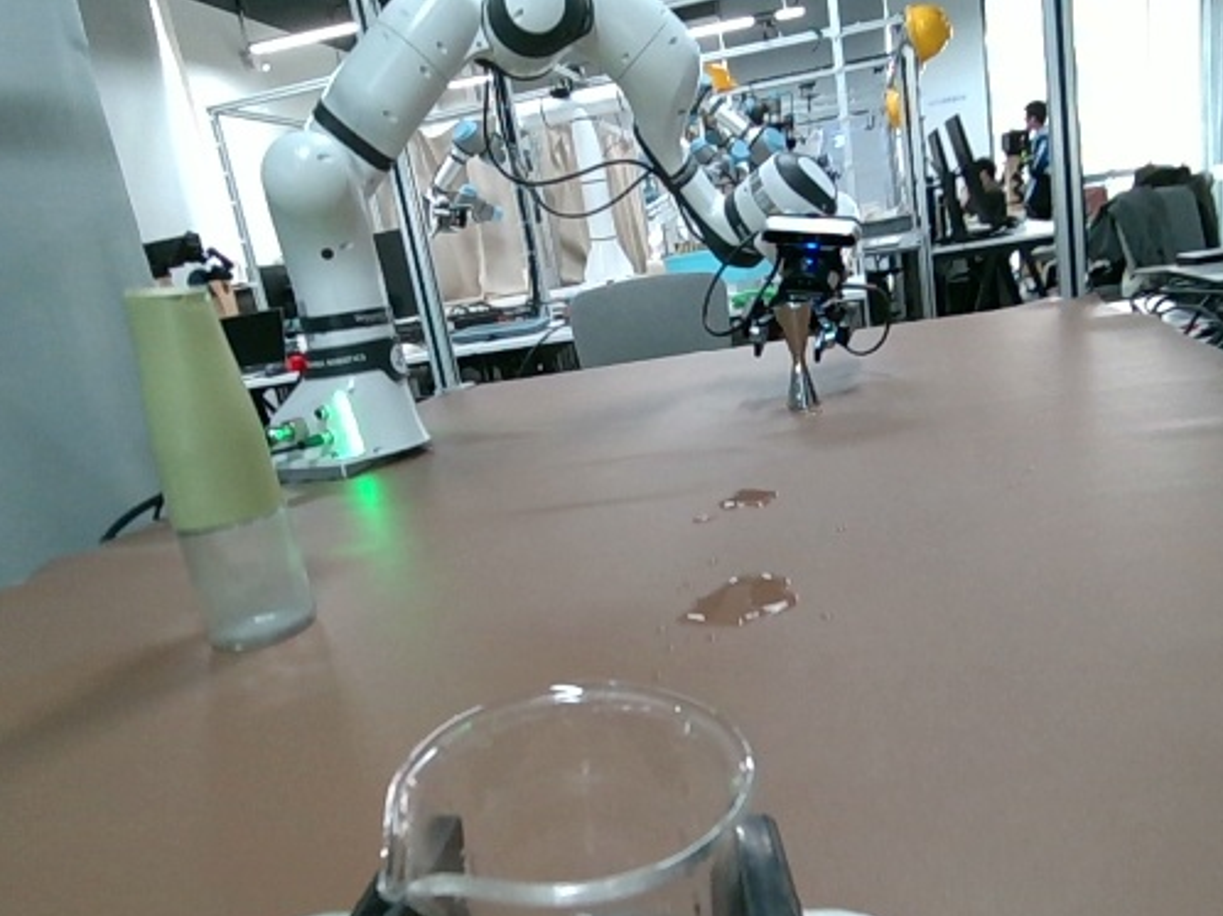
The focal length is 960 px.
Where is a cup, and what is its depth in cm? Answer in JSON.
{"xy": [597, 796], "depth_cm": 16.1}
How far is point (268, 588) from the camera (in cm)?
62.8
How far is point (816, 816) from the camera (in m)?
0.355
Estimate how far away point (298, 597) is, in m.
0.648
